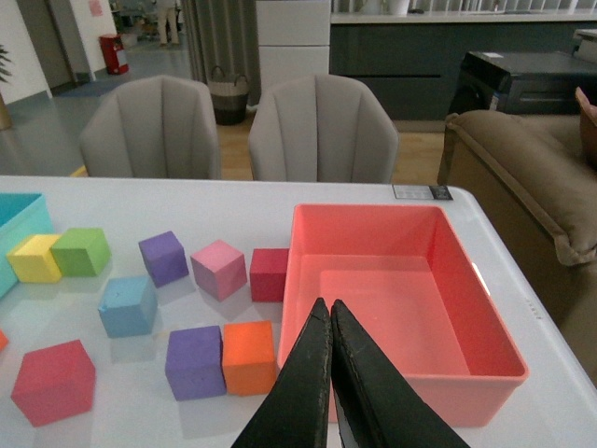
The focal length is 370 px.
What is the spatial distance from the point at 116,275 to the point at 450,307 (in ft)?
1.792

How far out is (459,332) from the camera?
1.668ft

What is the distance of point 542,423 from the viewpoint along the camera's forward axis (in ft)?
1.392

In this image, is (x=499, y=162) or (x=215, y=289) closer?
(x=215, y=289)

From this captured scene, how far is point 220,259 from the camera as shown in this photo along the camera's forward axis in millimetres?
570

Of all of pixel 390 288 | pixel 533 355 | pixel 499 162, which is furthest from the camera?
pixel 499 162

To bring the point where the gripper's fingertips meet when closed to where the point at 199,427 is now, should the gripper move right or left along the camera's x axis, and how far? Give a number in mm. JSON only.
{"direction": "left", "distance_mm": 121}

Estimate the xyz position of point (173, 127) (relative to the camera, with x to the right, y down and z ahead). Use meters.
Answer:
(-0.401, -0.322, 1.179)

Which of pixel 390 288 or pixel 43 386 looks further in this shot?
pixel 390 288

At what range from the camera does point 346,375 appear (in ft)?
0.253

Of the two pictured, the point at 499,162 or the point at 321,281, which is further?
the point at 499,162

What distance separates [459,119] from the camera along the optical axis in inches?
64.60

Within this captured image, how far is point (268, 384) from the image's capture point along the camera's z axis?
0.439 m

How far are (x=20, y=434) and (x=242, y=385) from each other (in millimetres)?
251

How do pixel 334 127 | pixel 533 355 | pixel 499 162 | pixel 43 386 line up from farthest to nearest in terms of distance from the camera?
pixel 499 162 → pixel 334 127 → pixel 533 355 → pixel 43 386

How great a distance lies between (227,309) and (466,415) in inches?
13.70

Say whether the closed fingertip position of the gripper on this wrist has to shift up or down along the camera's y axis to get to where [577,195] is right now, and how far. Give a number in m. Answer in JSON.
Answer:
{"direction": "up", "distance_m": 0.108}

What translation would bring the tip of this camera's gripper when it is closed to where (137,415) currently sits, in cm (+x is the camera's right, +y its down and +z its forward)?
(-19.7, 19.7, 33.0)

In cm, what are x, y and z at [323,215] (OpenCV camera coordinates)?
(4.1, -2.2, 62.4)

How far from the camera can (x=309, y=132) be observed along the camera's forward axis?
3.714 ft

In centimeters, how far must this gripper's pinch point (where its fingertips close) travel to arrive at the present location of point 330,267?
54.7

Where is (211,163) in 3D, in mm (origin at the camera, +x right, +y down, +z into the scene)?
(-271, -200, 1150)

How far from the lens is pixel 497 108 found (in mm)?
1694

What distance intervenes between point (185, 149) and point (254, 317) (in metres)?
0.794

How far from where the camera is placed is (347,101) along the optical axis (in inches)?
43.08

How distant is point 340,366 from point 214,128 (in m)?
1.145

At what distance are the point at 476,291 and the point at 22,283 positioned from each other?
70.6 centimetres
